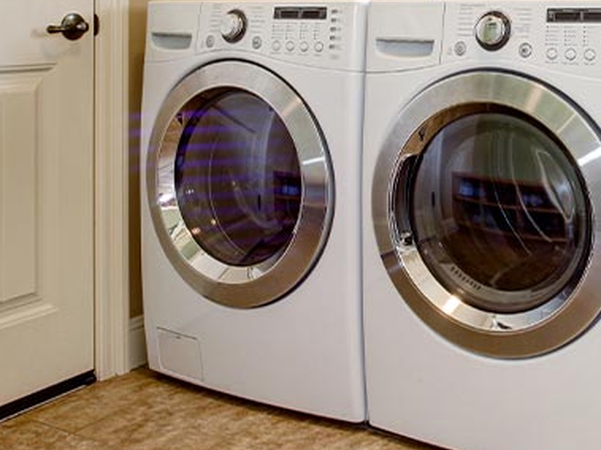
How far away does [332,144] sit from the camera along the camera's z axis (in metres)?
2.30

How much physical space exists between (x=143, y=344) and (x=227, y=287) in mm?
461

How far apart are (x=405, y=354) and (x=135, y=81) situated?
40.6 inches

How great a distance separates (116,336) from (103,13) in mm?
818

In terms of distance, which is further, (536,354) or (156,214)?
(156,214)

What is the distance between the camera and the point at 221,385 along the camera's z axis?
103 inches

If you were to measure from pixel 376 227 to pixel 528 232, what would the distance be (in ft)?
1.11

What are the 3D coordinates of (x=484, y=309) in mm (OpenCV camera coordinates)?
(376, 174, 2138)

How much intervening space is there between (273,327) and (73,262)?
1.77ft

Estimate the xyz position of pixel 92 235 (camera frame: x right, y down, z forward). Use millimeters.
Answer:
(-514, 26, 2678)

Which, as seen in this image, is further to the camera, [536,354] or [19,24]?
[19,24]

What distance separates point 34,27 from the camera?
8.05 feet

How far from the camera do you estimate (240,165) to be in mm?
2540

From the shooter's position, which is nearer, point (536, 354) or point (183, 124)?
point (536, 354)

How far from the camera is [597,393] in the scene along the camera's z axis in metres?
2.01

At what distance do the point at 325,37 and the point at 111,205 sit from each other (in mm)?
757

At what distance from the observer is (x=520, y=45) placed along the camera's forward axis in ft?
6.60

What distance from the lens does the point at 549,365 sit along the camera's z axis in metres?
2.05

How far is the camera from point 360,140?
7.48 feet

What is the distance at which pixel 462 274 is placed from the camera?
2.19 m

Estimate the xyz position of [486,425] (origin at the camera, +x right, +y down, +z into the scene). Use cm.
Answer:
(38, 42, 216)
